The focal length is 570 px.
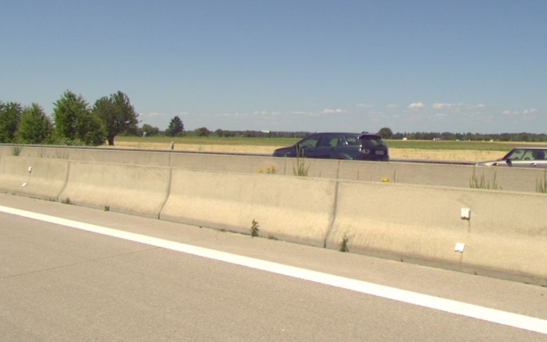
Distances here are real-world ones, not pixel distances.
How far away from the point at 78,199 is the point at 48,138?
175 ft

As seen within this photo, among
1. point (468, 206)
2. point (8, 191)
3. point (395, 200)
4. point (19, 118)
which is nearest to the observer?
point (468, 206)

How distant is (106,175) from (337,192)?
17.9ft

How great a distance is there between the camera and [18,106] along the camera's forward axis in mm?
72094

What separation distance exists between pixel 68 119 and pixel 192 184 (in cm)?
5483

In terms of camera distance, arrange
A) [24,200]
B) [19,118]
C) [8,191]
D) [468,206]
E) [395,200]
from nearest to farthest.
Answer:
[468,206] → [395,200] → [24,200] → [8,191] → [19,118]

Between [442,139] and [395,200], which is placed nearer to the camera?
[395,200]

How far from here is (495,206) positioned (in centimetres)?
581

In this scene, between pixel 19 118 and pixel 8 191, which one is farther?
pixel 19 118

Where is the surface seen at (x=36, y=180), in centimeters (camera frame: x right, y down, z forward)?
(-520, 19, 1289)

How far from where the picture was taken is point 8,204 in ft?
39.3

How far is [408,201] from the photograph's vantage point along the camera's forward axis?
6.45 metres

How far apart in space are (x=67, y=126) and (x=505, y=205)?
58.6 metres

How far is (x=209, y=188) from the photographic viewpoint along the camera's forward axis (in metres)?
8.88

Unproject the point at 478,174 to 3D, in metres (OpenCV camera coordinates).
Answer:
(3.02, 0.05, 8.22)

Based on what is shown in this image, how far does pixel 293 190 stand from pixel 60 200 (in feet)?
20.2

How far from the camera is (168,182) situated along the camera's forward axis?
9637 millimetres

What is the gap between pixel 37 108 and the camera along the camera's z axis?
6650 cm

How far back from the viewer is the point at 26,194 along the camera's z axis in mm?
12844

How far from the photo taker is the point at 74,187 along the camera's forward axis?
11.7 meters

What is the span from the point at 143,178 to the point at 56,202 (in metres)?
2.70

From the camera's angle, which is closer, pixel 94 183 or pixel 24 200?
pixel 94 183

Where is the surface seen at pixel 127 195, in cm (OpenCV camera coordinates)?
(-260, 41, 1042)
